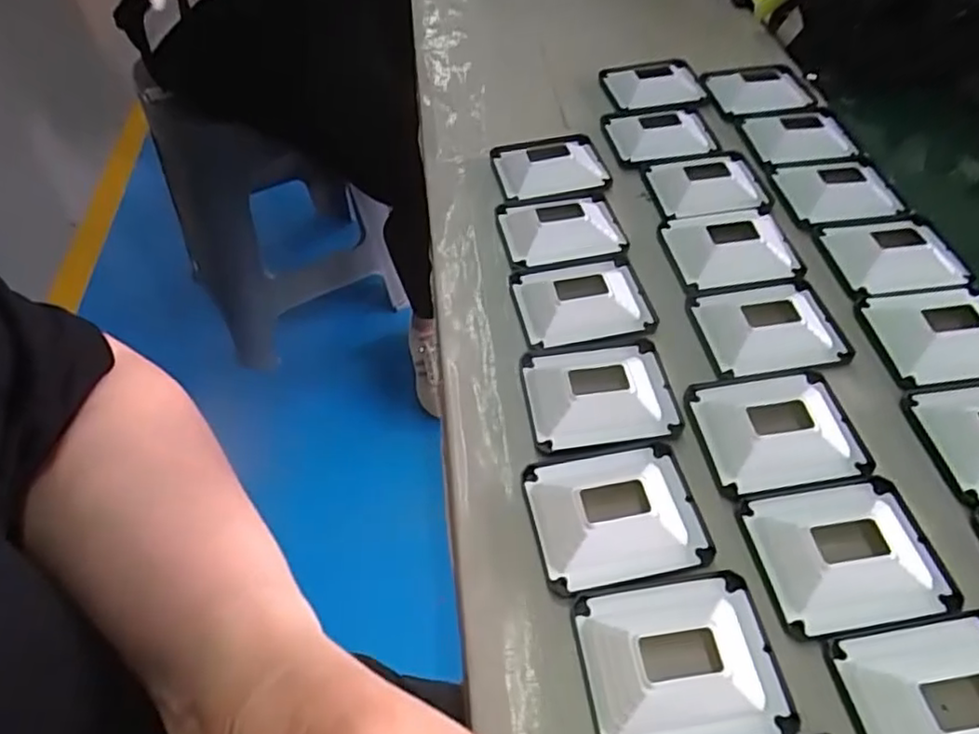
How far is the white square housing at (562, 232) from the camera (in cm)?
45.5
